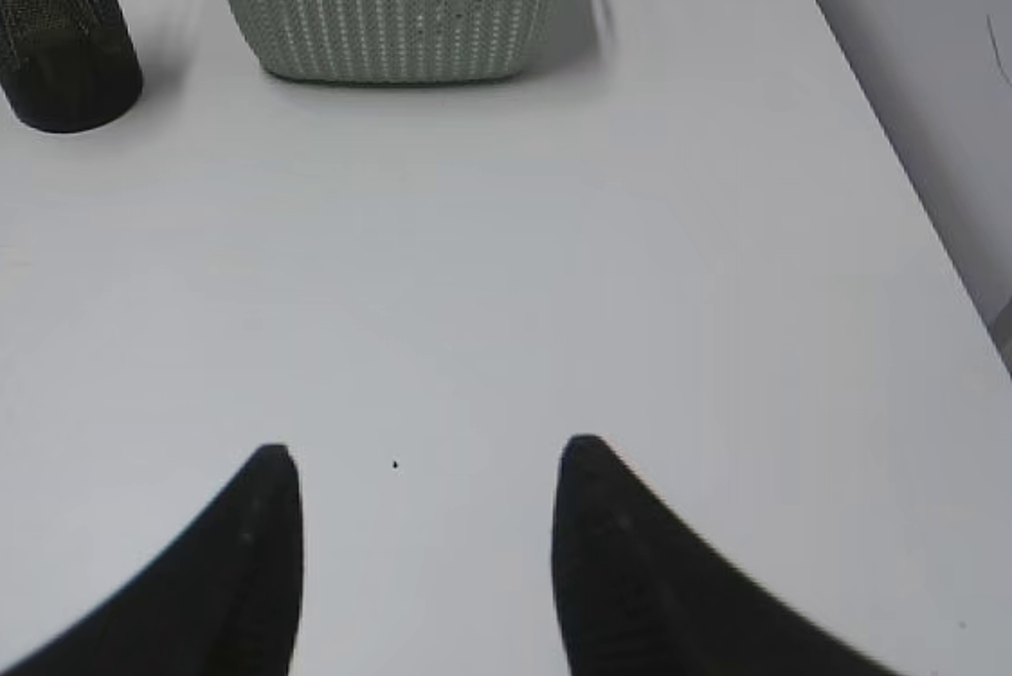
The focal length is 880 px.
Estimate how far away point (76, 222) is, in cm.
46.7
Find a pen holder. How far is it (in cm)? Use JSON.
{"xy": [38, 22], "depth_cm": 46.5}
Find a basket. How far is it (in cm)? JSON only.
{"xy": [393, 0], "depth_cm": 47.7}
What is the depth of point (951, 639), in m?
0.330
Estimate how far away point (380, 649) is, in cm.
32.9
